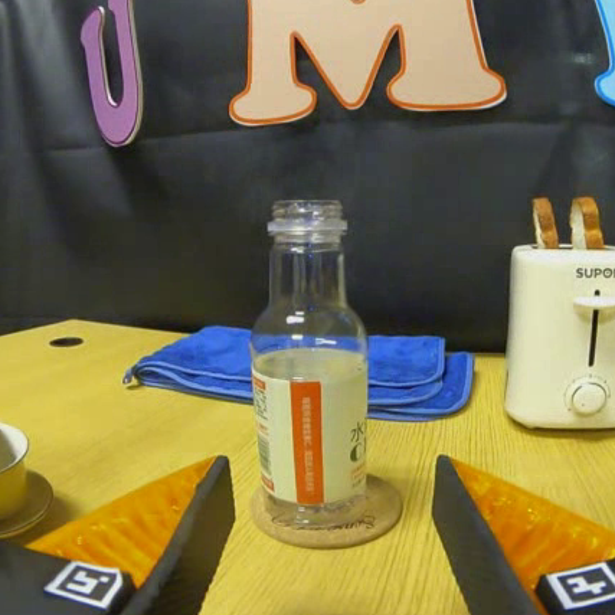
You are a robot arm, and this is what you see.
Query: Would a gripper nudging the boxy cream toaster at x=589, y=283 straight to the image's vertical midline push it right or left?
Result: Left
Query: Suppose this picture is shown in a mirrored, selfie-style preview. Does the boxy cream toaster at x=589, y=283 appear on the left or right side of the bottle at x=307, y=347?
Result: Left
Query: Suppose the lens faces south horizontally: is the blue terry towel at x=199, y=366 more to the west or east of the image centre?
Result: East
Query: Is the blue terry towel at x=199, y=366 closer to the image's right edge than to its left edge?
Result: No
